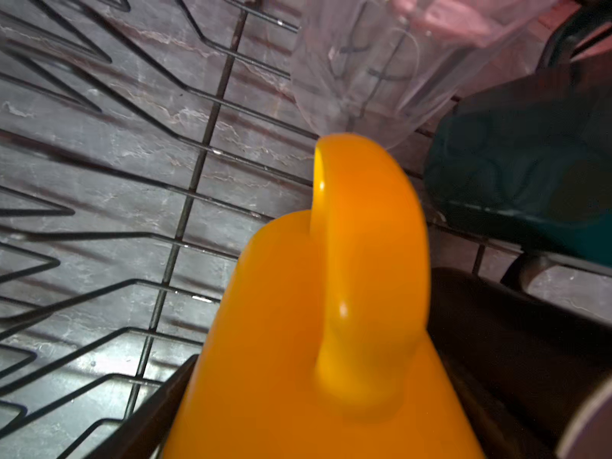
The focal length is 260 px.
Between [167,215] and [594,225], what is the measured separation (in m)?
0.191

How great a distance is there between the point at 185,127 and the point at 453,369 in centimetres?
17.5

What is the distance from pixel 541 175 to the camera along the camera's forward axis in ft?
0.275

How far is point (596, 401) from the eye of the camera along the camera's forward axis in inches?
2.54

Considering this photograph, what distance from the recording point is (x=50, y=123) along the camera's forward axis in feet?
0.490

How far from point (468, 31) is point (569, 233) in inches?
2.67

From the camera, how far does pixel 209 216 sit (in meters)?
0.164

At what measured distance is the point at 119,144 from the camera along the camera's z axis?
0.155 metres

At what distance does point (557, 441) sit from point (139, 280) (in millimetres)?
194

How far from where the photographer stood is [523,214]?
9.2 cm

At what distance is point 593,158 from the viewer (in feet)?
0.231

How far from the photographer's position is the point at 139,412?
7.2 cm

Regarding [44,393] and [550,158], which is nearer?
[550,158]

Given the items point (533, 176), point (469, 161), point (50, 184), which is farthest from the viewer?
point (50, 184)

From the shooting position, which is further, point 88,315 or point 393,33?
point 88,315

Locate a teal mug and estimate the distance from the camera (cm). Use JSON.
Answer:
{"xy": [546, 179], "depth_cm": 8.2}

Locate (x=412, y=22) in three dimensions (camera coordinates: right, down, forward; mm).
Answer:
(28, -50, 65)

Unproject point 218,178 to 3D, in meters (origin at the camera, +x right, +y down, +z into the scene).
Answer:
(-0.054, -0.030, 0.163)
